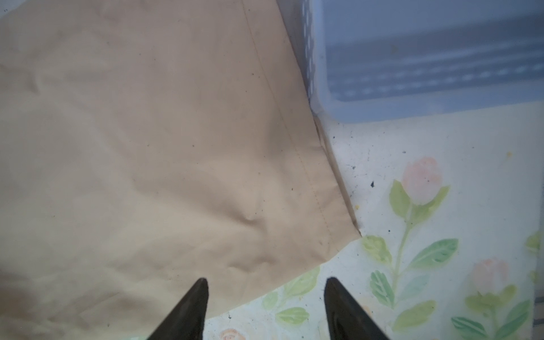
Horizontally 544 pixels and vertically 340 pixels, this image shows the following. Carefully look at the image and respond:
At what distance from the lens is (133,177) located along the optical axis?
0.198m

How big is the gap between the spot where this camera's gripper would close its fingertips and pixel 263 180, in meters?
0.113

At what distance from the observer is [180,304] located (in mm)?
75

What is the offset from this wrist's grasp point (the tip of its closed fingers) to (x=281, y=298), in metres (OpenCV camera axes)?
(0.018, 0.078, 0.126)

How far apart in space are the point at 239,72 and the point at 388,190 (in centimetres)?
18.6

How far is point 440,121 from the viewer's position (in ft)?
0.609

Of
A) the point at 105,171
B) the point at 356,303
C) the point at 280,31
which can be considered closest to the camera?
the point at 356,303

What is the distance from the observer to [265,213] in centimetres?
20.2

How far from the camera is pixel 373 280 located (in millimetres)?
215

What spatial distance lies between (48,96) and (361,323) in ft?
0.985

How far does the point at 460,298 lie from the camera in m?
0.217

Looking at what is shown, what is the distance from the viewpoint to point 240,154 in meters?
0.193

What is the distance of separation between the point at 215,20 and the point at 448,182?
10.73 inches

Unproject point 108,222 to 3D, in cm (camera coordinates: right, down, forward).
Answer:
(-17.2, 4.3, 20.7)

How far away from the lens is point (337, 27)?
0.171m

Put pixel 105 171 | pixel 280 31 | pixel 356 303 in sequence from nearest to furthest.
pixel 356 303, pixel 280 31, pixel 105 171

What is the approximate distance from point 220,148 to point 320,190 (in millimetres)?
110

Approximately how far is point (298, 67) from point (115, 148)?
19.6 centimetres

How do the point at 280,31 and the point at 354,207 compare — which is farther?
the point at 354,207

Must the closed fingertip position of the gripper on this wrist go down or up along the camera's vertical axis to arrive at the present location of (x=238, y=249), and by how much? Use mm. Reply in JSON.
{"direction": "down", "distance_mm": 22}

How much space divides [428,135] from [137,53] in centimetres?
29.0

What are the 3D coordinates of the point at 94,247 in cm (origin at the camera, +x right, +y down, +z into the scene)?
(-19.3, 7.0, 21.2)

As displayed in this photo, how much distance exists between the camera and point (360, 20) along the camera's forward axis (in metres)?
0.170

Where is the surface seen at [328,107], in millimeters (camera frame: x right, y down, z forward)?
(34, -37, 106)

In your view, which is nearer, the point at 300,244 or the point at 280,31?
the point at 280,31

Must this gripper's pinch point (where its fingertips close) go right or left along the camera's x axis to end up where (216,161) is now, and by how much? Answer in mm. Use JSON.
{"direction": "left", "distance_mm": 51}

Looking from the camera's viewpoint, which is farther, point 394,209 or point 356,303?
point 394,209
